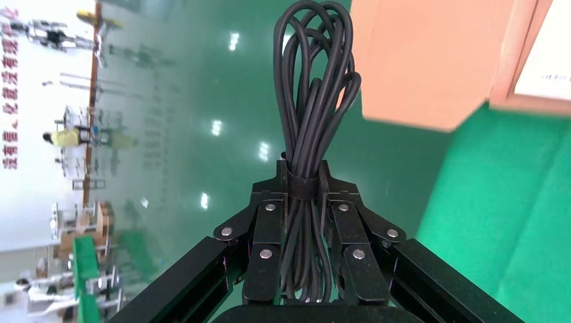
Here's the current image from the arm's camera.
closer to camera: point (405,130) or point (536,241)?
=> Point (536,241)
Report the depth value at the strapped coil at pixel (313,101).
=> Roughly 14.3 cm
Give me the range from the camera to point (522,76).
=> Roughly 34.9 cm
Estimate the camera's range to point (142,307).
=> Roughly 7.7 cm
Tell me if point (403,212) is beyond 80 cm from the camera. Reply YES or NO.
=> NO
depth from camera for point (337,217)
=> Roughly 11.5 cm
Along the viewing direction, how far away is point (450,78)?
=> Roughly 37.9 cm
